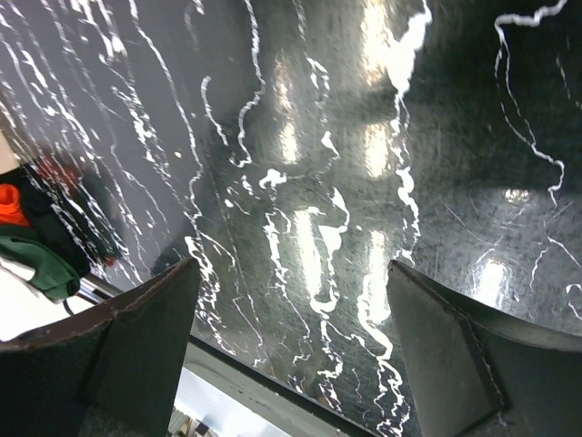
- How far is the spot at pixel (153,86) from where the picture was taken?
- 21.7 centimeters
